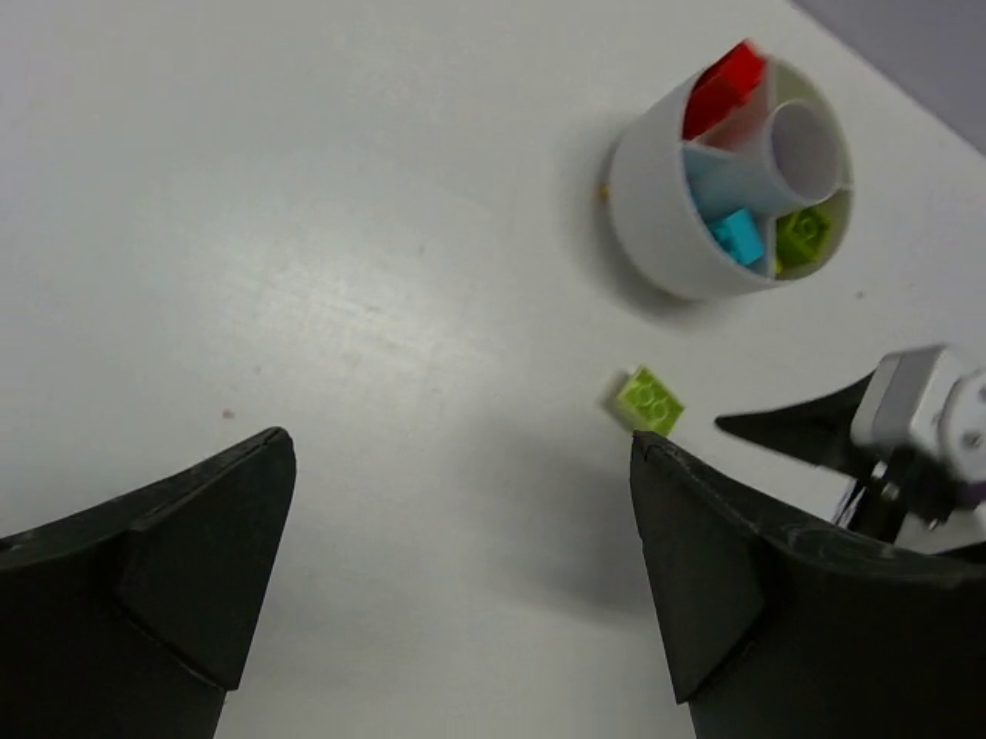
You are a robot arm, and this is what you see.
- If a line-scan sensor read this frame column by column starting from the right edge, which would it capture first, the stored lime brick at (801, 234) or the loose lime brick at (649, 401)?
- the stored lime brick
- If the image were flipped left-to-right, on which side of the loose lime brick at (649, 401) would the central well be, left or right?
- left
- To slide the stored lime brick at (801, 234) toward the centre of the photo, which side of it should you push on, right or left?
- right
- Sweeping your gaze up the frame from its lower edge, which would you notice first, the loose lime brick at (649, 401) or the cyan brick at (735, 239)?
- the loose lime brick
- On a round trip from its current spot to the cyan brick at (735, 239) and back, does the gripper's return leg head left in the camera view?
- yes
